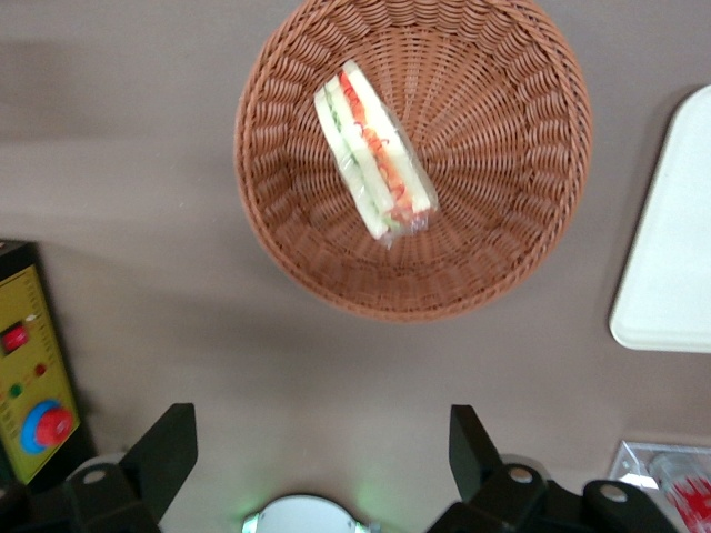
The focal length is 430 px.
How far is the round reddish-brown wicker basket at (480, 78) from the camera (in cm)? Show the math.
Actual span ~ 28.9 cm
Edges: (234, 161), (589, 161)
Span in the image = 589 - 234 = 355 px
Distance from the camera = focal length * actual span / span in the image = 430 * 28.9 / 355 = 35.0 cm
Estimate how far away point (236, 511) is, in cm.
63.8
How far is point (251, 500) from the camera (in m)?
0.62
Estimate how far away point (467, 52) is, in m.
0.36
